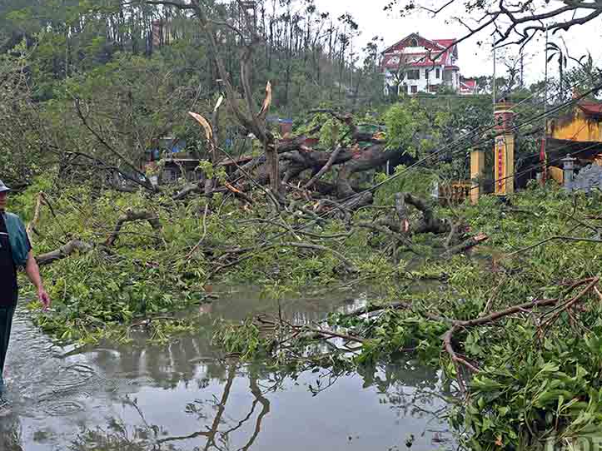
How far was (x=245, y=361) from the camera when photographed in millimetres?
5425

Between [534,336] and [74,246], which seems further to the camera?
[74,246]

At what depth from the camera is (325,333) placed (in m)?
5.37

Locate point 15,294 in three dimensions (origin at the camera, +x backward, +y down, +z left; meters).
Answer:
(-4.69, 0.45, 1.85)

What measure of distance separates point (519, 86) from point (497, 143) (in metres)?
14.1

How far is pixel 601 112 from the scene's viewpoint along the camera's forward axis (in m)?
17.4

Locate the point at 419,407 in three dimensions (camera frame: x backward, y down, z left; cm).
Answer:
(-439, 116, -76)

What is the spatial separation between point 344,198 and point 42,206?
263 inches

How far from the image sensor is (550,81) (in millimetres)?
16383

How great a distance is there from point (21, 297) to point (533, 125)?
13.5 metres

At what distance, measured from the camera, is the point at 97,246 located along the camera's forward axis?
26.8ft

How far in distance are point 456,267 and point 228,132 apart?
17.1 m

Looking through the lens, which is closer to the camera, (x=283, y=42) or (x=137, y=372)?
(x=137, y=372)

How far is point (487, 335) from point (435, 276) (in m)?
3.85

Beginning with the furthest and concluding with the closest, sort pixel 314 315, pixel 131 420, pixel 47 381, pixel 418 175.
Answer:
pixel 418 175 > pixel 314 315 > pixel 47 381 > pixel 131 420

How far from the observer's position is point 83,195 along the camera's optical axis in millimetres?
11076

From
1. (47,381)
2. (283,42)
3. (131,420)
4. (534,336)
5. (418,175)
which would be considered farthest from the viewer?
(283,42)

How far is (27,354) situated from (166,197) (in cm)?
477

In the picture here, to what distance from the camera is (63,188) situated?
1234 cm

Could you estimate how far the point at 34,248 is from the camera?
987cm

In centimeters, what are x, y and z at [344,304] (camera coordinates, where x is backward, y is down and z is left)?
(-769, 88, -48)

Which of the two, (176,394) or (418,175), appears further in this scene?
(418,175)

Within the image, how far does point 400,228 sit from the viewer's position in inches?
394
